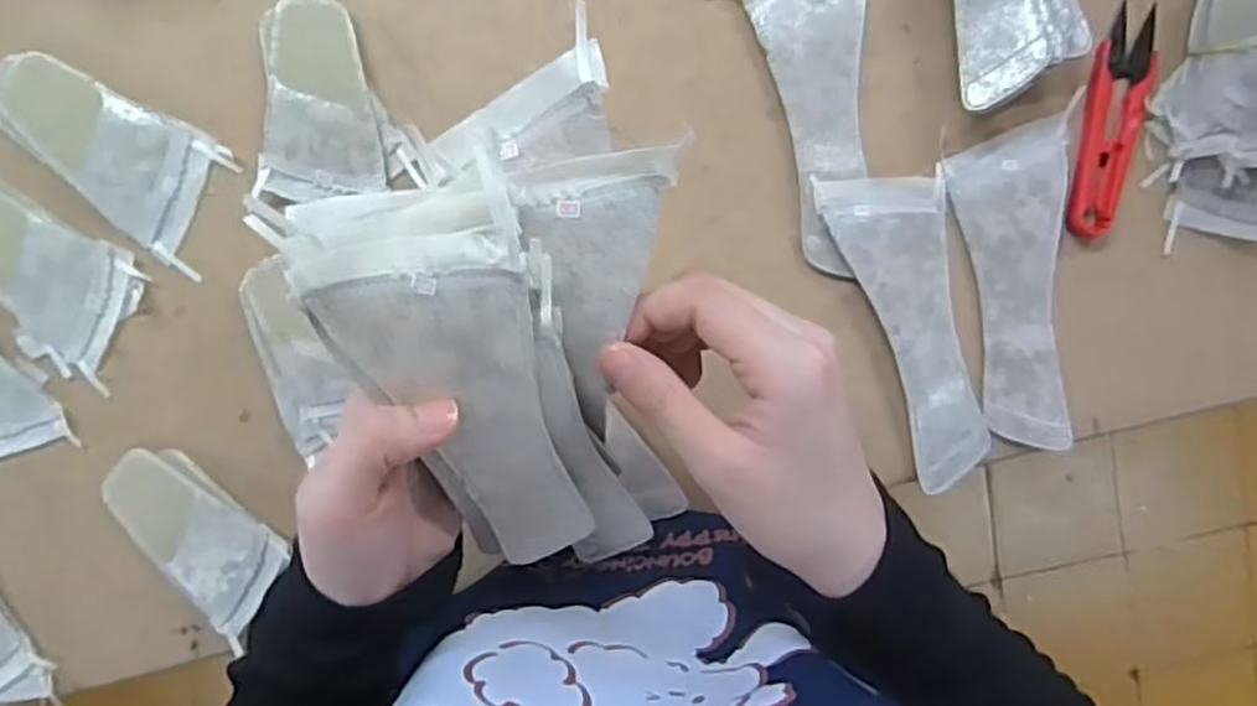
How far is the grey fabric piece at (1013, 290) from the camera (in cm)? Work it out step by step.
Endpoints: (1077, 89), (1068, 448)
Actual size ≈ 18.3 cm
Size in pixels = √((1077 − 1068)² + (448 − 89)²) = 359 px
Focal length ≈ 850 px
Distance = focal length × actual size ÷ size in pixels = 850 × 18.3 ÷ 359 = 43.3 cm
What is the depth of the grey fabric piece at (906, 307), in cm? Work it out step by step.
Endpoints: (860, 177), (971, 470)
Actual size ≈ 16.1 cm
Size in pixels = √((971 − 860)² + (470 − 177)²) = 313 px
Distance = focal length × actual size ÷ size in pixels = 850 × 16.1 ÷ 313 = 43.7 cm
